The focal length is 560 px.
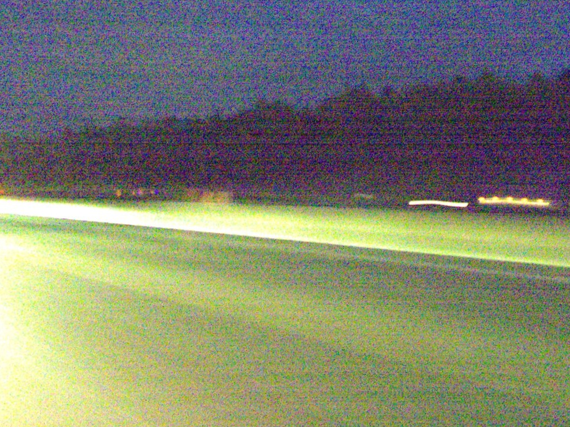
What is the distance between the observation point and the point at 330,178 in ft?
158

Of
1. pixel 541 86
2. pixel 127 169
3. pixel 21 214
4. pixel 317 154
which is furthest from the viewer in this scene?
pixel 127 169

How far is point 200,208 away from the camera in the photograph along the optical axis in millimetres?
17382

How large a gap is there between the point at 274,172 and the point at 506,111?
81.1ft

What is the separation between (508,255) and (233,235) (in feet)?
27.0

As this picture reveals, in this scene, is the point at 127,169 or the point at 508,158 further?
the point at 127,169

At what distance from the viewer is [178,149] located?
6857 cm

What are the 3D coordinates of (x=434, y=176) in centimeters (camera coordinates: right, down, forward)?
(1110, -263, 4050)

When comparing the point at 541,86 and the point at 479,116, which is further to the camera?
the point at 479,116

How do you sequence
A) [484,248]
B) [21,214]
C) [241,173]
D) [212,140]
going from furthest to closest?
[212,140], [241,173], [21,214], [484,248]

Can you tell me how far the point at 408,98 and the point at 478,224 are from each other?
121 ft

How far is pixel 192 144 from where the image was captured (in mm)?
67425

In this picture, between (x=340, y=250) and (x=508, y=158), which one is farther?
(x=508, y=158)

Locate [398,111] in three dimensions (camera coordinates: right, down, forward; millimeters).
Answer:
(9216, -8102, 44673)

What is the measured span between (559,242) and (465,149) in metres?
32.0

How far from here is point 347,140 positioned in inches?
1948

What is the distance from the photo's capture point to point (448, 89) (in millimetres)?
43087

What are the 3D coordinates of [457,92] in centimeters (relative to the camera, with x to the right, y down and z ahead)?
(1346, -918, 4213)

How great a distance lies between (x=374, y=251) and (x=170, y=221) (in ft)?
29.7

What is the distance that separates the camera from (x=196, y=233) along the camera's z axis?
657 inches

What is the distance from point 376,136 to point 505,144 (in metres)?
12.4

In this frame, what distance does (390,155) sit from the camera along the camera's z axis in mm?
44491

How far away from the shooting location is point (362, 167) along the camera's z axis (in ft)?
154
